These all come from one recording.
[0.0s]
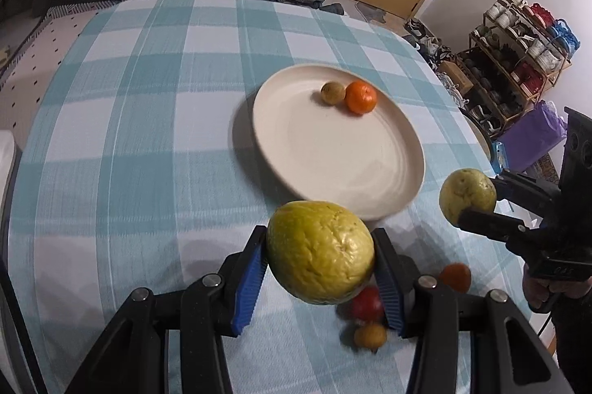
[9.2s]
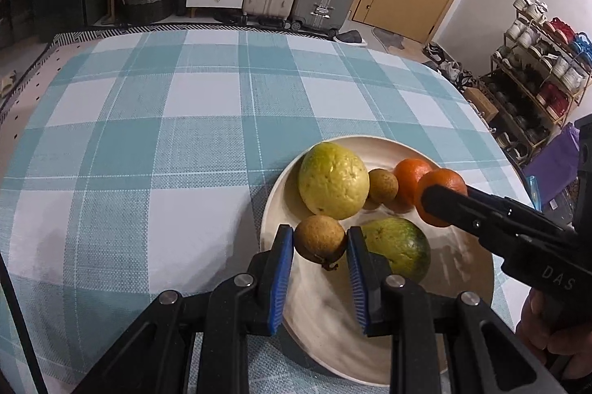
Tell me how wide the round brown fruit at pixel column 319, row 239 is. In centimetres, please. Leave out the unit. 2.6
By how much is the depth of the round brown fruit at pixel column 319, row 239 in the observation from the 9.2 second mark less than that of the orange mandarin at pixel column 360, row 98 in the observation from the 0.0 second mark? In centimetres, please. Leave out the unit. 20.1
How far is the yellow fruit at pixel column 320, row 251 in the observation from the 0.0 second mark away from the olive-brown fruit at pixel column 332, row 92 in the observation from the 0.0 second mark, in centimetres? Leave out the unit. 24.8
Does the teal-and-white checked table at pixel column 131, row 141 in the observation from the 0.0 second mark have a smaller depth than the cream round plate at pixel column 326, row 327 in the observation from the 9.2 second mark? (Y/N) N
